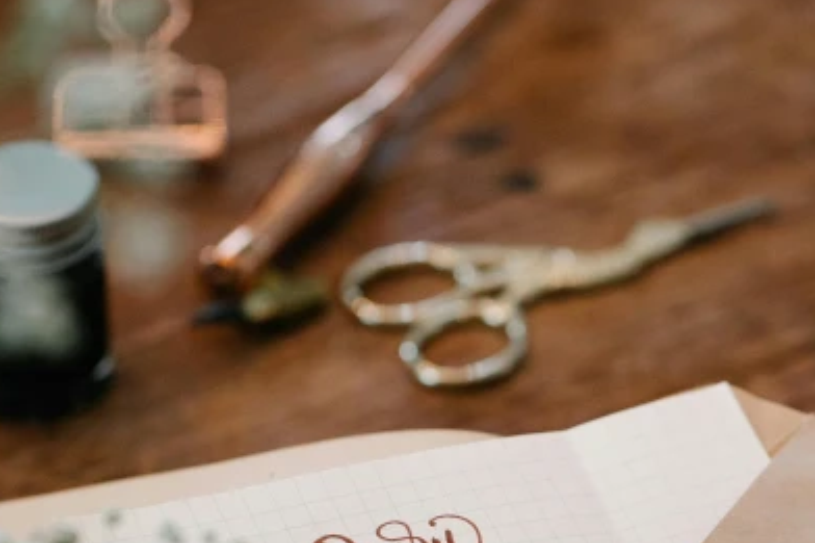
How long would a straight line from the silver metal jar lid seen at (25, 204) to the gold scissors seen at (512, 283) be? A rough figure will do.
It comes to 12 centimeters.
the depth at the copper binder clip seen at (142, 86)? A rough figure will do.
61 centimeters.
Need depth of the scissors handle loop seen at (402, 265) from the camera. A rough figure will do.
Depth: 58 centimeters.
